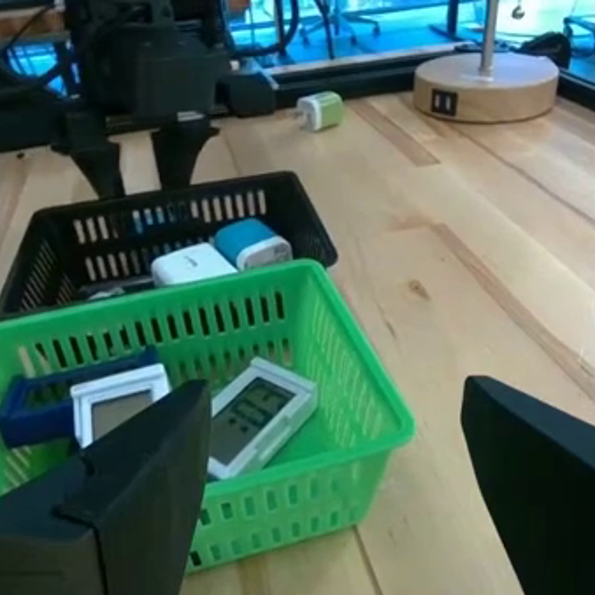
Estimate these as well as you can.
Operator: gap between jaw tips and the green basket near 267,313? A rough figure will do.
Robot: Estimated at 16 cm.
